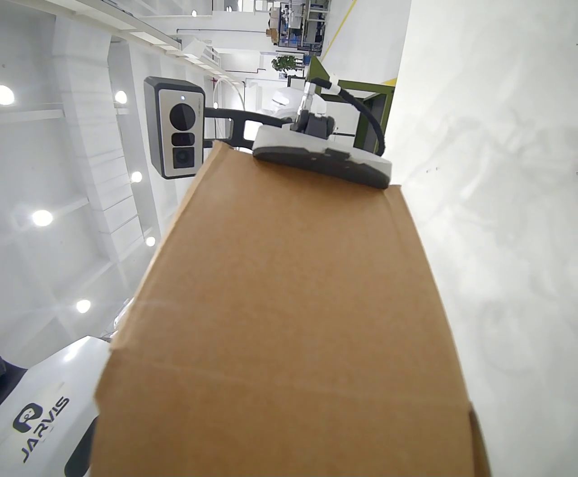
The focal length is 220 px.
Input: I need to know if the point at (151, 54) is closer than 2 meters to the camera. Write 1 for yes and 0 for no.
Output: 0
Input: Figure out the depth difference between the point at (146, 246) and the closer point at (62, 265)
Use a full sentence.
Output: From the viewpoint, the point at (146, 246) is farther than the point at (62, 265) by approximately 1.34 meters.
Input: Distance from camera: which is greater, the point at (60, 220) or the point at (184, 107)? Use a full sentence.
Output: Checking the point at (60, 220) against the point at (184, 107), the farther from the camera turns out to be the point at (60, 220).
